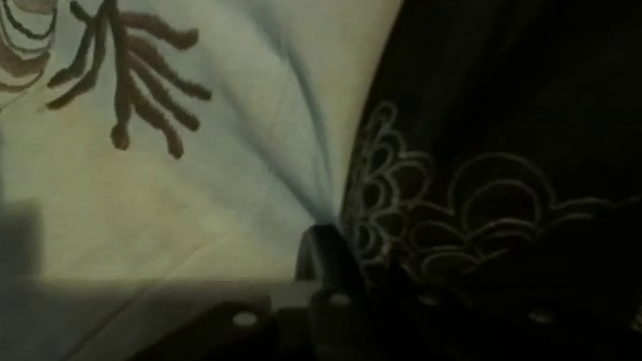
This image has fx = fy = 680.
How much is the distance from pixel (312, 18) to pixel (377, 46), in centimeters?

1.6cm

From the camera, how far is pixel (353, 9), in centimeters?

15.2cm

What depth would a depth sensor at the camera report for pixel (108, 31), in centimeters?

17.6cm

what is distance of pixel (377, 46) to the camera
Use centimeters.

15.4cm

I'm checking: pixel (215, 19) further than 30cm from the camera? Yes or no?

no

please estimate depth for pixel (241, 93)
Use centimeters.

16.0cm

Give me the range from the camera to pixel (378, 278). Use centimeters.

14.3cm

what depth is pixel (312, 18) at
Use centimeters.

15.3cm

